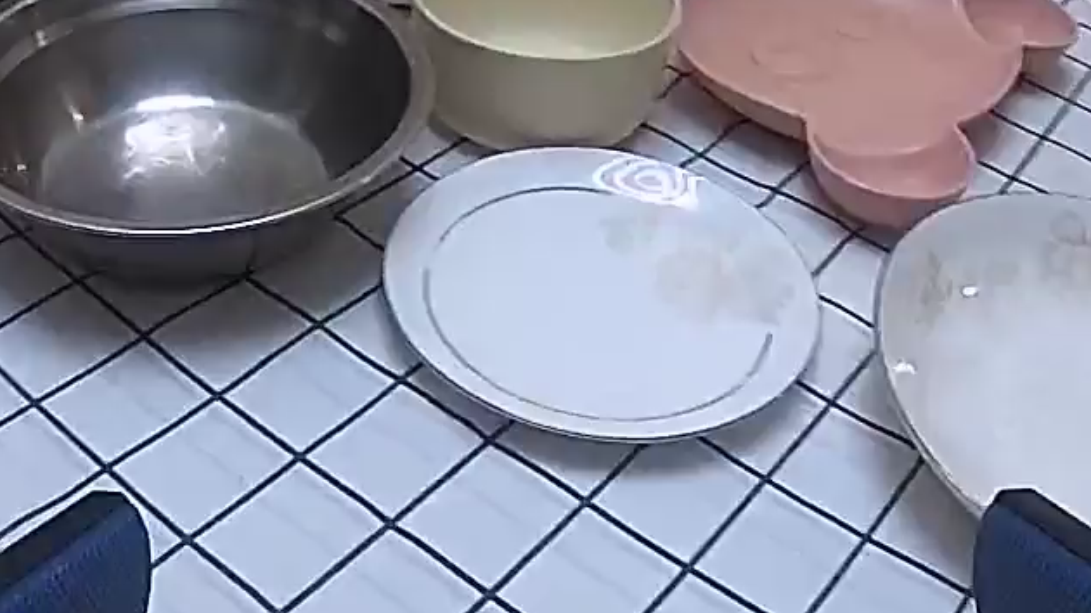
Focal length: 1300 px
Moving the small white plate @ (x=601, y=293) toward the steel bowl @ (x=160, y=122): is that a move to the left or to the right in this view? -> left
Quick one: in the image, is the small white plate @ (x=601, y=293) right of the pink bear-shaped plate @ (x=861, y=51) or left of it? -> left
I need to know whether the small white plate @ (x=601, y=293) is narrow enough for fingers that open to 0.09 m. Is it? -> no
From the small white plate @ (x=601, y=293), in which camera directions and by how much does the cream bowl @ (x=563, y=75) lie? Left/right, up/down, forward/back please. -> left 0.014 m, up 0.082 m and forward 0.028 m
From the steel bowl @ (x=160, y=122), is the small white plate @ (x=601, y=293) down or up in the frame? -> down
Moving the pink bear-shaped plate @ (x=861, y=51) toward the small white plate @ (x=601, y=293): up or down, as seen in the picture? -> down
